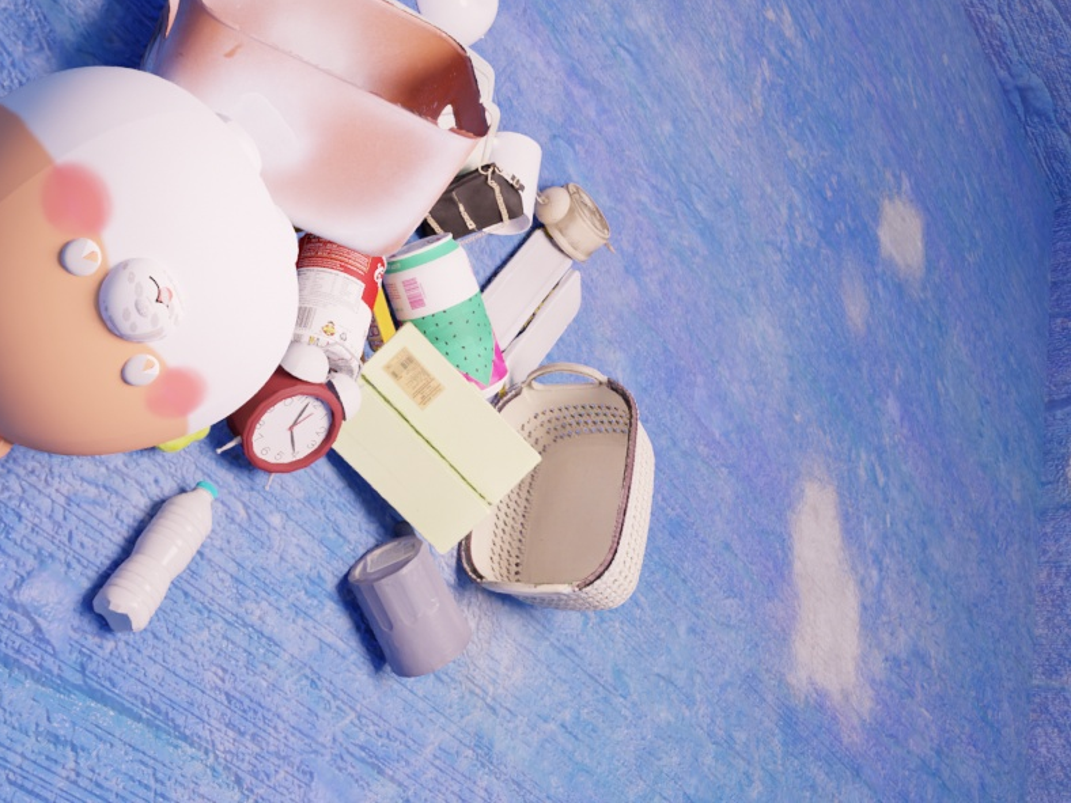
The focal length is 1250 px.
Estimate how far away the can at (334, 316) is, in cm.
113.9
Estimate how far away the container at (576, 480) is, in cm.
131.0
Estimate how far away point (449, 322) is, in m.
1.220
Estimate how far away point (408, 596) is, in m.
1.143
